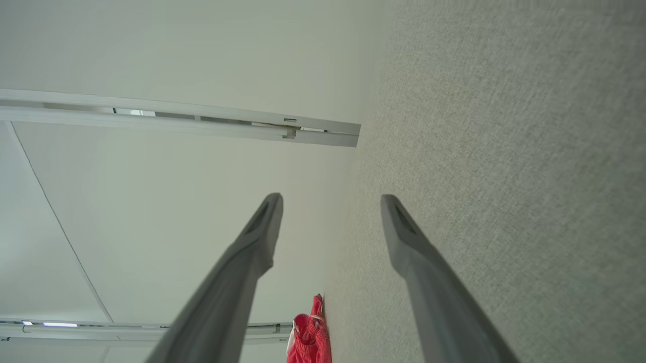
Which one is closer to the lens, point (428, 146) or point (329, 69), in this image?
Point (428, 146)

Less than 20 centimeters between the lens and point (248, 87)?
No

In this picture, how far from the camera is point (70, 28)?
~47 centimeters

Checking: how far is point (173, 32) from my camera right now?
~49 centimeters

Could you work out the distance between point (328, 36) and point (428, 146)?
~45 centimeters

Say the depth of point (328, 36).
~55 centimeters

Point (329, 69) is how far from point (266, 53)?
~14 centimeters

